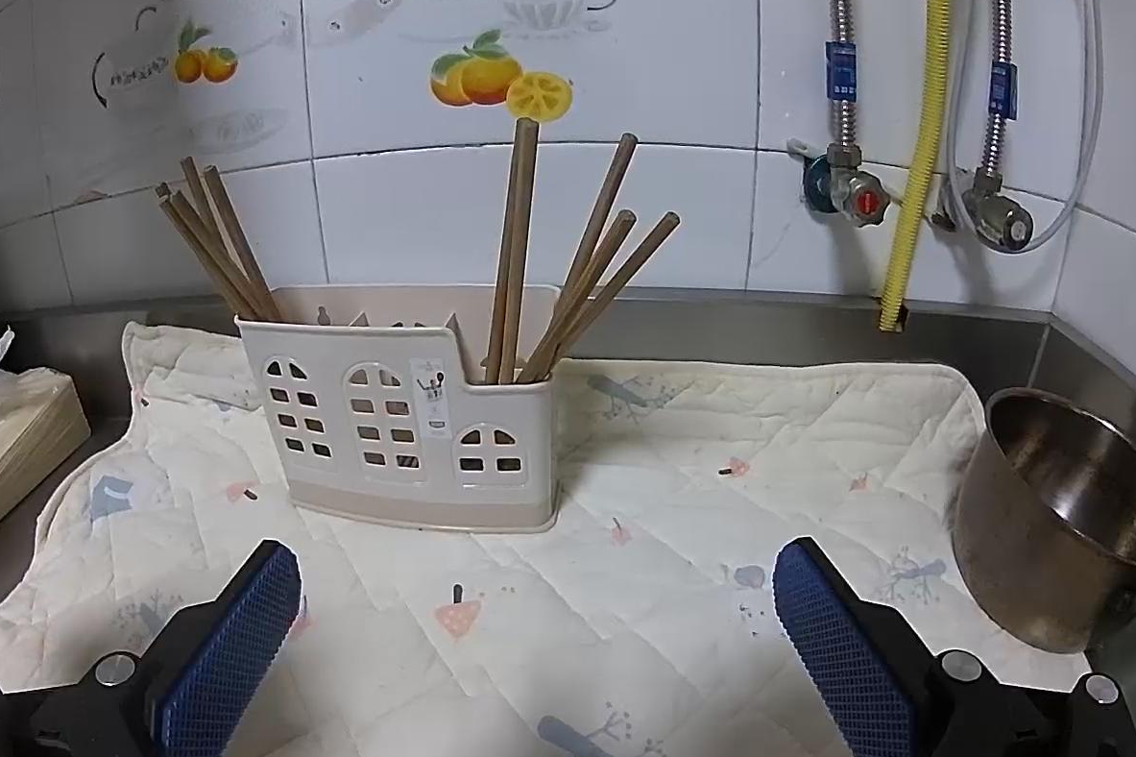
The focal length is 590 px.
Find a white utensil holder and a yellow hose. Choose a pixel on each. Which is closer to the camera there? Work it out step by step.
White utensil holder: at (387, 426), depth: about 34.1 cm
Yellow hose: at (936, 10), depth: about 26.7 cm
Comparison: 26.7 < 34.1
Answer: yellow hose
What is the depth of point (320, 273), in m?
0.459
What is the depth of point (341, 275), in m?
0.459
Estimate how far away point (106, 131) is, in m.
0.406
